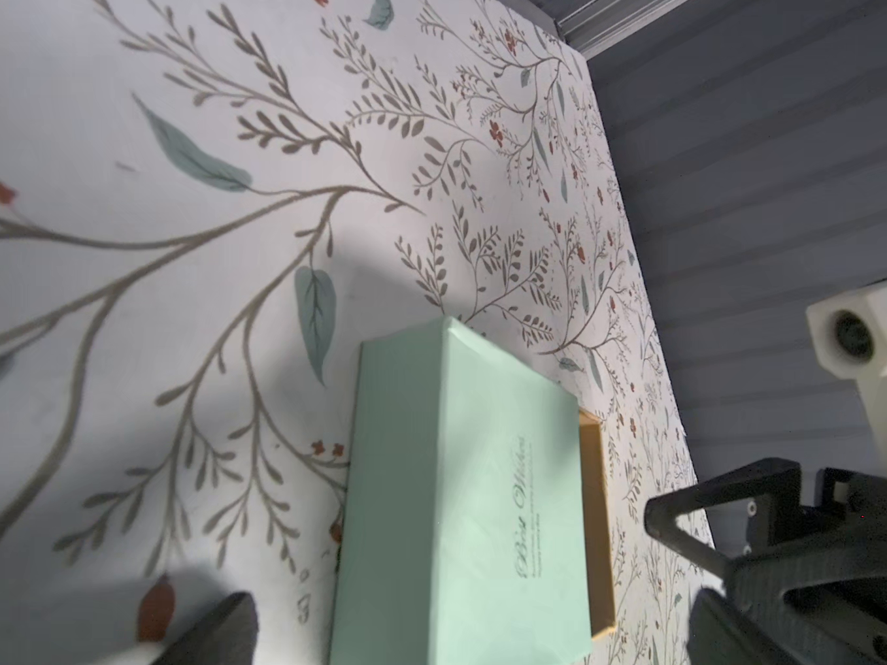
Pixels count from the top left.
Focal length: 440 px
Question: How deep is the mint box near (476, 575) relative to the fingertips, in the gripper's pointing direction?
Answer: 1.2 cm

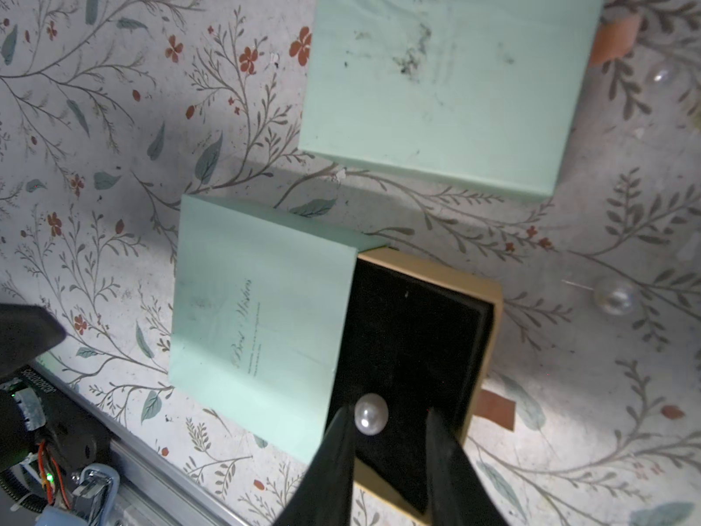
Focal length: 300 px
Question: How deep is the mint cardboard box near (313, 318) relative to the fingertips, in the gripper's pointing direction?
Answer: 3.3 cm

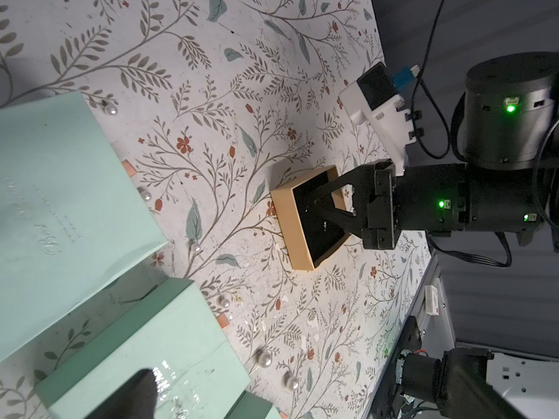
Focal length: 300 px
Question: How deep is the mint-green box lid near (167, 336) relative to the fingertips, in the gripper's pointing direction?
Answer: 7.1 cm

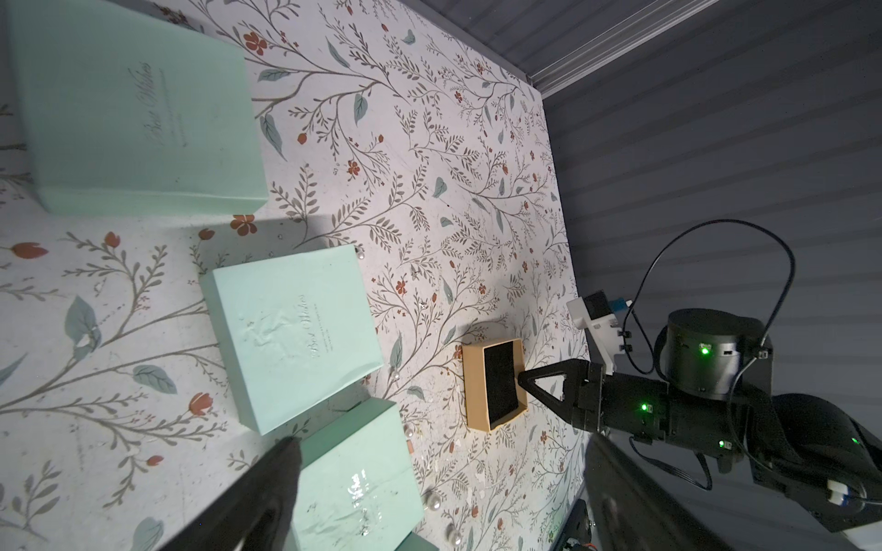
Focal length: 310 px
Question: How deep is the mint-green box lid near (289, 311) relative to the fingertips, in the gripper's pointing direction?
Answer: 10.2 cm

